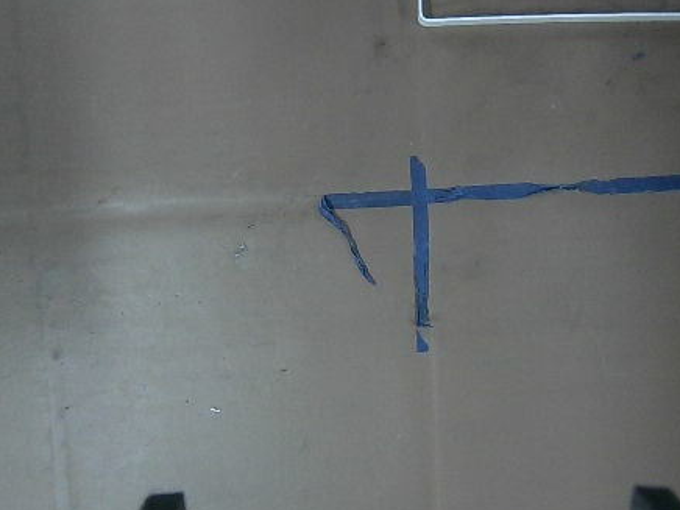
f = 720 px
depth of point (287, 314)
Report lengths in inches. Leave out the unit.
18.8
depth of point (273, 211)
Report lengths in inches. Leave out the unit.
18.5
depth of point (119, 504)
Report lengths in inches. Leave out the unit.
19.4
